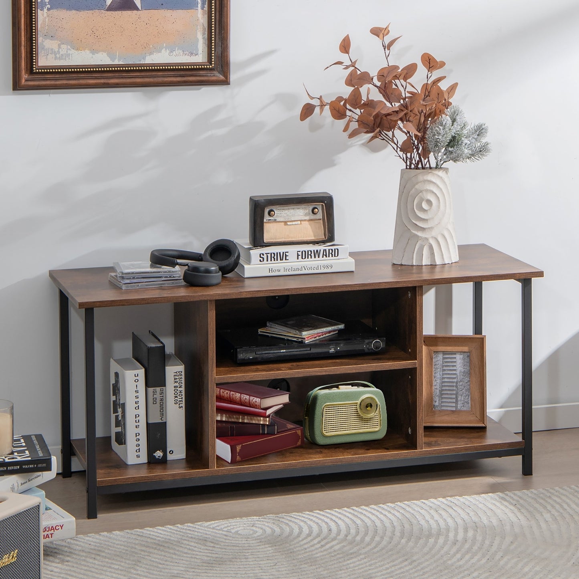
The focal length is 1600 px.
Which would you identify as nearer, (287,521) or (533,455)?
(287,521)

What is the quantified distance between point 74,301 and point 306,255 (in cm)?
81

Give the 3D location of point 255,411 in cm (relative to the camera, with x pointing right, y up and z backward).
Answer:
(-10, -36, -464)

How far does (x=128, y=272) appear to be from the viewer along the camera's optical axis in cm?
429

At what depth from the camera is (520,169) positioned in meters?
5.47

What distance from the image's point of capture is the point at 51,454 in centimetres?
449

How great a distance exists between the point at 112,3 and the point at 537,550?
1991mm

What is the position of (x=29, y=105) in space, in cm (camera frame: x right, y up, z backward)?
(-76, 54, -467)

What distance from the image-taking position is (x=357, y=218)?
5283 mm

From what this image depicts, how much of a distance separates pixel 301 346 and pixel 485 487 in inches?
27.9

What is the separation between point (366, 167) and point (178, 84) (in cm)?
74

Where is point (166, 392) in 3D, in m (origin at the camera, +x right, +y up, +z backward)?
(-0.35, -0.29, -4.52)

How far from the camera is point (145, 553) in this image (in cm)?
401

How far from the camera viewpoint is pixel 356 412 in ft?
15.7

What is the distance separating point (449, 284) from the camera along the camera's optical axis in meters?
5.20

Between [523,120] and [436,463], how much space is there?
1233 millimetres

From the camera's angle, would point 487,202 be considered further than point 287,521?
Yes

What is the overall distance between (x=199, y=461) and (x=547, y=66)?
73.3 inches

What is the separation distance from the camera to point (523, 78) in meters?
5.35

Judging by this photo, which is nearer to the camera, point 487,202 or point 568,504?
point 568,504

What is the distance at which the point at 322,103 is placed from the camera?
16.1ft
